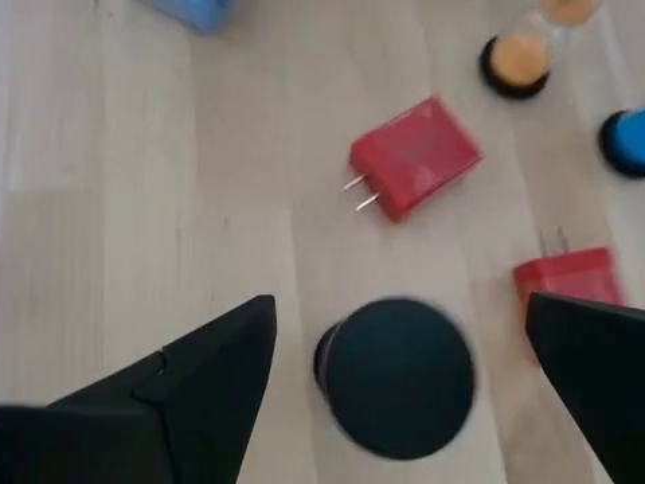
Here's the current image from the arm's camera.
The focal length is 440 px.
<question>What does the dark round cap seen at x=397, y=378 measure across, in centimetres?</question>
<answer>Approximately 4.4 centimetres</answer>
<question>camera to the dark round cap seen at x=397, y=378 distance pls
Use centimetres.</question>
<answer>Approximately 12.7 centimetres</answer>
